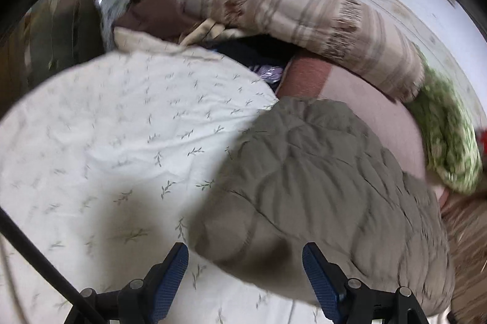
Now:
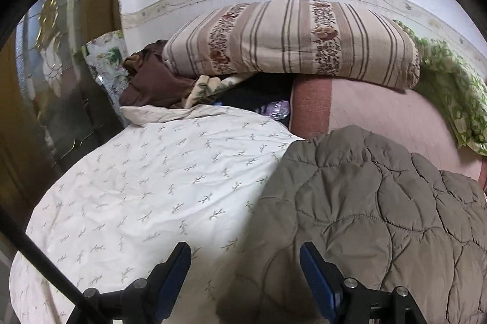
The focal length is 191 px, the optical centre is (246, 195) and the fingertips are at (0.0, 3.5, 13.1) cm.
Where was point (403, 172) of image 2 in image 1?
[372, 156]
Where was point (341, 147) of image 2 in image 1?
[330, 114]
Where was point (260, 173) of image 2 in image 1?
[243, 124]
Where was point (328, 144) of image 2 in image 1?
[320, 107]
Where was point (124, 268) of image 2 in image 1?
[86, 197]
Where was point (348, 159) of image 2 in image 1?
[333, 126]
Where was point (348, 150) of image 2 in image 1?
[335, 119]
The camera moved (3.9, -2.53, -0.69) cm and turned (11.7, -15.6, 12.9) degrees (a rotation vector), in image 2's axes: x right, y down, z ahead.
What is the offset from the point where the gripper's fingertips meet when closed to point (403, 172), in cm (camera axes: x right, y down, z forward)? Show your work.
In image 1: (372, 156)
Lens distortion: too large to triangulate
Depth by eye ≈ 17.0 cm
Right of the camera ≈ 18.8 cm
Down from the camera ≈ -2.7 cm
From the fingertips = (right, down, depth) − fingertips = (18.8, -2.7, 17.0) − (0.0, 3.5, 13.1) = (18.8, -6.2, 3.9) cm
Would closing now pinch that exact spot? no
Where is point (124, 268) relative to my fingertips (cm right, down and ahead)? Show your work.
In image 1: (86, 197)
Lens distortion: too large to triangulate
Depth by eye ≈ 20.8 cm
Right of the camera ≈ -16.7 cm
Down from the camera ≈ 10.1 cm
From the fingertips = (right, down, depth) − fingertips = (-16.7, 10.1, 20.8) − (0.0, 3.5, 13.1) = (-16.7, 6.6, 7.7) cm
Would closing now pinch that exact spot? no
